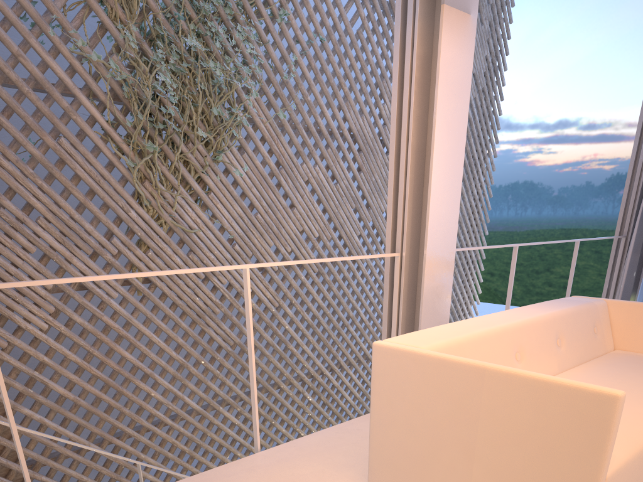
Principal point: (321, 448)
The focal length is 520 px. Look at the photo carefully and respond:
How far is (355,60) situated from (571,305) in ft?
9.11

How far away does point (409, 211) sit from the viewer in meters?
1.53

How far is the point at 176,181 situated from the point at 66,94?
1.76 feet

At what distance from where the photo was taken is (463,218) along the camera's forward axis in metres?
4.97

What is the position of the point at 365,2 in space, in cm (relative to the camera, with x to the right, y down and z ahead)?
(27, -272, 315)

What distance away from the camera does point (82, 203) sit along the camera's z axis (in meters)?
2.24

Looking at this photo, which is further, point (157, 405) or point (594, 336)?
point (157, 405)

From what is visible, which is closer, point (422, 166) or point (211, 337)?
point (422, 166)

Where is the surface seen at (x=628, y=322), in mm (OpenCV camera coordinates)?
(939, -384, 1578)

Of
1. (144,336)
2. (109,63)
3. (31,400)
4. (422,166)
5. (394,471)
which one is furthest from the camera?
(144,336)

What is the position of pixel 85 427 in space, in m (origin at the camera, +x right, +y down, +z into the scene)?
(-1.15, -0.10, 2.51)

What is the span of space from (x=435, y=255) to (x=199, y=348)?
325 cm

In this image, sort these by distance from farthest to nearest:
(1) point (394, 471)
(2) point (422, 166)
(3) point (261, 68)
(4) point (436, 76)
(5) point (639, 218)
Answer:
(3) point (261, 68) > (5) point (639, 218) > (2) point (422, 166) > (4) point (436, 76) > (1) point (394, 471)

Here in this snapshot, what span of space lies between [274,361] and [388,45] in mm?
2220

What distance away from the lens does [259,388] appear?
11.6 ft

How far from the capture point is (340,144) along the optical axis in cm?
329

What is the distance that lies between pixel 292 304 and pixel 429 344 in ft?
8.25

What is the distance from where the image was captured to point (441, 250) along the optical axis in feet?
5.11

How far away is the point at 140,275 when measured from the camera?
3.50 ft

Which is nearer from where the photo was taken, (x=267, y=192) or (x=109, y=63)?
(x=109, y=63)

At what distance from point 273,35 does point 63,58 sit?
1461 millimetres

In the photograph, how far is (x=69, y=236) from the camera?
2226 mm

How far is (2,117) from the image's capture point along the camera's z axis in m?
1.94
